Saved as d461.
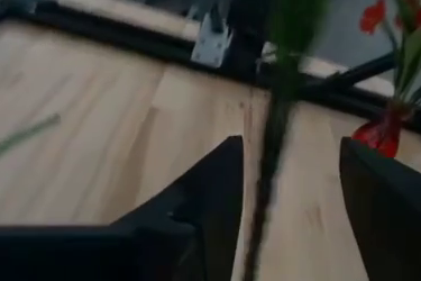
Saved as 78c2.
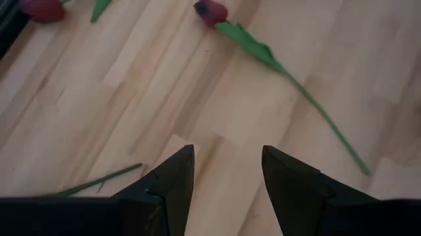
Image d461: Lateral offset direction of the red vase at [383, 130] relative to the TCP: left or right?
It's right for the red vase at [383, 130].
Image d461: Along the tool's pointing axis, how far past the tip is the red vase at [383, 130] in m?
It's 0.376 m.
